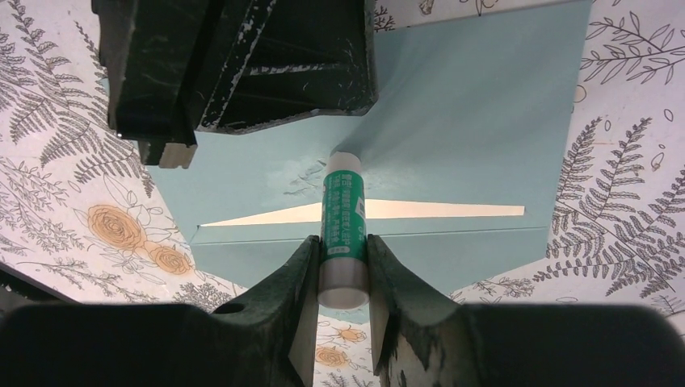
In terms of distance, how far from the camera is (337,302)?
0.415 feet

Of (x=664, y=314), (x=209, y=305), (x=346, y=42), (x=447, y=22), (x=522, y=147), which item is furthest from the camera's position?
(x=209, y=305)

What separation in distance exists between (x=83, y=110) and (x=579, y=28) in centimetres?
23.8

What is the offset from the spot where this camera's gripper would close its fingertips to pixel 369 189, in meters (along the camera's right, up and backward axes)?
(0.014, 0.022, -0.041)

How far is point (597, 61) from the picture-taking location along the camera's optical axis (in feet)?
0.462

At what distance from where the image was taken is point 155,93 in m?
0.070

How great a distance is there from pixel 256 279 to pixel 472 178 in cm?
15.9

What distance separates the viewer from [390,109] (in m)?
0.164

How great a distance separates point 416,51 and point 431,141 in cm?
4.3

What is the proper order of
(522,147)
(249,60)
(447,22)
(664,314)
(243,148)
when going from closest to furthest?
1. (249,60)
2. (447,22)
3. (522,147)
4. (243,148)
5. (664,314)

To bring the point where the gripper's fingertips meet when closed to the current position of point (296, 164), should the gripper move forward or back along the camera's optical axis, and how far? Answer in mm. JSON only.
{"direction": "forward", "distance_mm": 38}

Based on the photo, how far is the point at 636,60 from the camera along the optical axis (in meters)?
0.139

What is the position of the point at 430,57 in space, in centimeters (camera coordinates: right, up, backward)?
(3.6, 6.0, -14.9)

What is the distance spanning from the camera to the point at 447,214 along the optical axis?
0.193 meters

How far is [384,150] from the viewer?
6.92 inches

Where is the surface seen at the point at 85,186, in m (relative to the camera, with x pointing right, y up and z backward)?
(-0.164, 0.007, -0.217)

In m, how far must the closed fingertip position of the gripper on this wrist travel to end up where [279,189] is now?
0.065

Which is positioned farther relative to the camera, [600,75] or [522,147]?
[522,147]

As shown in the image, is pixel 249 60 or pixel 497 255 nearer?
pixel 249 60

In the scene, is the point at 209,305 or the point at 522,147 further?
the point at 209,305

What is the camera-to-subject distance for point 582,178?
0.559 feet

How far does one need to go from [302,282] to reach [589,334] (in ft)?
0.230

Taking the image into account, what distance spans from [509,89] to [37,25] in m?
0.219

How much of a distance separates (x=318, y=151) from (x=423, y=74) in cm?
6.4

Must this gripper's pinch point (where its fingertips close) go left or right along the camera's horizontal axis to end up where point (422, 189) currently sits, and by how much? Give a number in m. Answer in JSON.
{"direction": "right", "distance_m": 0.042}

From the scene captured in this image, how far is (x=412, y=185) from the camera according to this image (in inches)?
7.29

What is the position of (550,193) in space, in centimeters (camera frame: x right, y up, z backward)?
(10.5, 0.2, -17.7)
